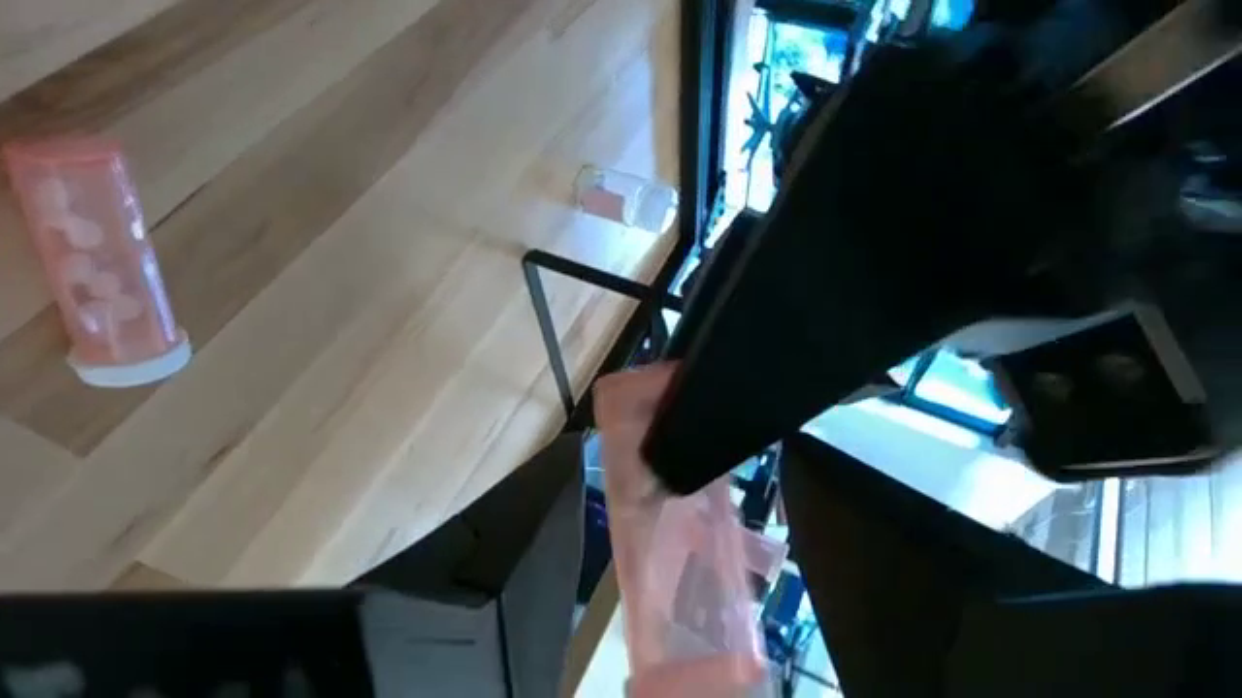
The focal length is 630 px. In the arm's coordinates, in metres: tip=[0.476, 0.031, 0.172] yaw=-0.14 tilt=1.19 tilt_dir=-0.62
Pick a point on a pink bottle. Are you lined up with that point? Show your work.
Pink bottle: pixel (130, 349)
Going straight down, the gripper lands at: (688, 454)
Offset right in the image ≈ -0.011 m
Offset up in the image ≈ -0.031 m, after correcting for the viewing angle (in raw pixels, the point is above the landing spot)
Image right, in the arm's axes = (cos(yaw), sin(yaw)) = (cos(-0.14), sin(-0.14)) = (0.990, -0.140)
Image up, in the arm's axes = (-sin(yaw), cos(yaw)) = (0.140, 0.990)
Move = offset right · image right + offset up · image up = -0.011 · (0.990, -0.140) + (-0.031) · (0.140, 0.990) = (-0.015, -0.029) m
New position = tip + move = (0.476, 0.031) + (-0.015, -0.029) = (0.461, 0.002) m
Distance to move = √((-0.015)² + (-0.029)²) = 0.033 m
Lined up (within 0.02 m)? 0.033 ≥ 0.02, so no
